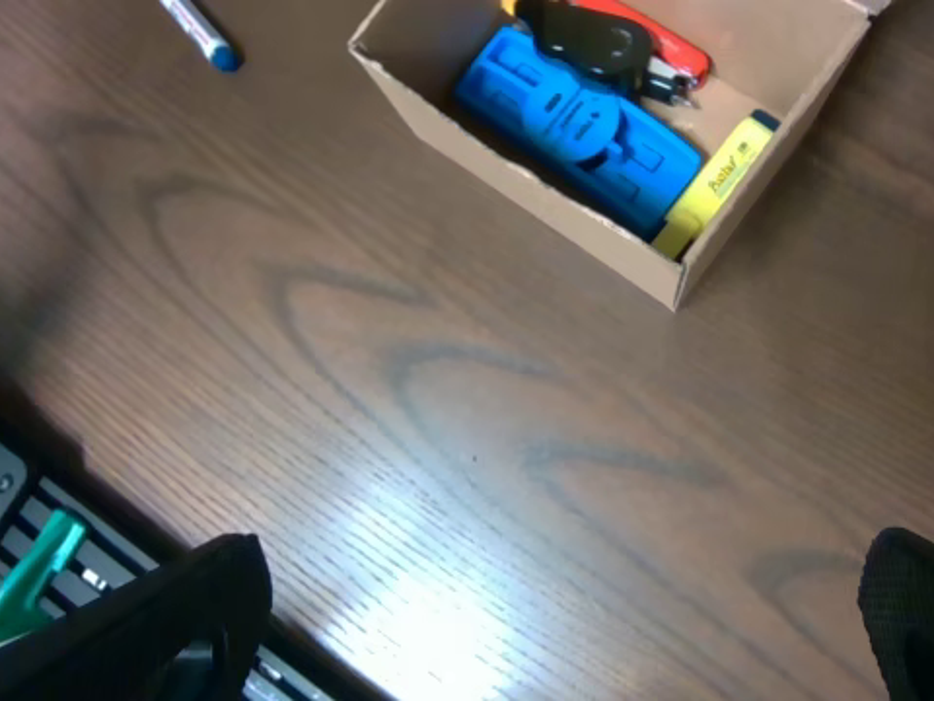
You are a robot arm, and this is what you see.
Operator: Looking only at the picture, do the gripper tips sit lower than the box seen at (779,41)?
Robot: yes
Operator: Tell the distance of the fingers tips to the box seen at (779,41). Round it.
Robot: 31 cm
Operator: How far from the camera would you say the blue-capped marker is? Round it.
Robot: 40 cm
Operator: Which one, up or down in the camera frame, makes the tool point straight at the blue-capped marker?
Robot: up
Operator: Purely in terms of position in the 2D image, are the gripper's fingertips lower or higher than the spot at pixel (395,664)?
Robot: higher
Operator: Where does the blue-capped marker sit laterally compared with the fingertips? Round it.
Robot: left by 23 cm
